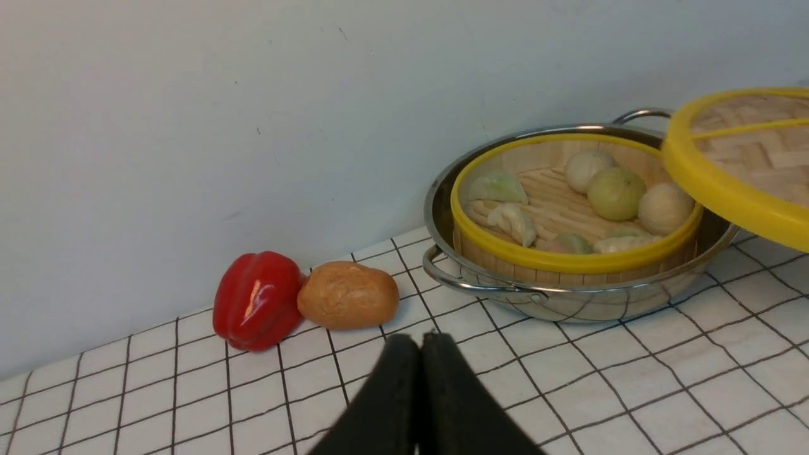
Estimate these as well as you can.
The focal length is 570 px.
the brown bread roll seen at [348, 294] - width (cm): 9
the red bell pepper seen at [256, 300] est. width (cm): 8
farther target (the steamer seen at [569, 208], the woven lid seen at [745, 158]): steamer
the shiny steel pot seen at [569, 300] ↔ the brown bread roll seen at [348, 294] distance (cm): 19
the red bell pepper seen at [256, 300] z distance from camera (cm): 51
